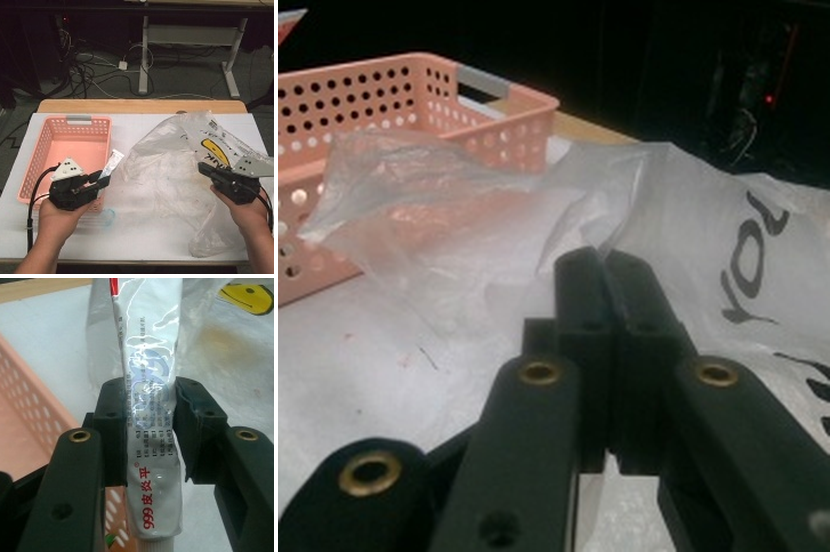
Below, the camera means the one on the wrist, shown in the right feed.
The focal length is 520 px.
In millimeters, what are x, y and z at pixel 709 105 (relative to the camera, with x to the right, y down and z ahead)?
(540, -589, 1773)

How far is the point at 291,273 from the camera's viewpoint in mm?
321

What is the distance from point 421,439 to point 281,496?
62 mm

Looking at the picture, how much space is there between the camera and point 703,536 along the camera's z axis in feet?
0.227

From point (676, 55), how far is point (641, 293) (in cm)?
153.6

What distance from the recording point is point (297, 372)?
0.279 metres

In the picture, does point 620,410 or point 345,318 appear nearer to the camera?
point 620,410

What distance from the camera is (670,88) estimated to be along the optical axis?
1506 millimetres

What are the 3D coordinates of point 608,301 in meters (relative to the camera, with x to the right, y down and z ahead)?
(0.010, 0.005, 0.092)

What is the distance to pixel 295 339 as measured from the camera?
300 millimetres

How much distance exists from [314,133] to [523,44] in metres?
1.162

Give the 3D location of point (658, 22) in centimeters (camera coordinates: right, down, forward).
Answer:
(27.0, -65.8, 133.1)

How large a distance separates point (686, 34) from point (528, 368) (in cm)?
157.5

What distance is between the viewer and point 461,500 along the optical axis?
51 mm

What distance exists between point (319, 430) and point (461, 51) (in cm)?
143.1

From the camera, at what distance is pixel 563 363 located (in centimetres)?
7.4

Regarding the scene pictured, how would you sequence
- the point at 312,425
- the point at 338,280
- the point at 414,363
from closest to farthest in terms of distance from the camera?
1. the point at 312,425
2. the point at 414,363
3. the point at 338,280

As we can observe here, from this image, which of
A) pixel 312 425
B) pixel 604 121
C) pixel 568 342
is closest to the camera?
pixel 568 342

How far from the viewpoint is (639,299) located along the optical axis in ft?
0.297

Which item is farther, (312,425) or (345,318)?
(345,318)

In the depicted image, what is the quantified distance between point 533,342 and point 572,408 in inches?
0.87

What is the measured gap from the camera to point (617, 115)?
4.909 feet

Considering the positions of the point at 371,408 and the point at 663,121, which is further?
the point at 663,121
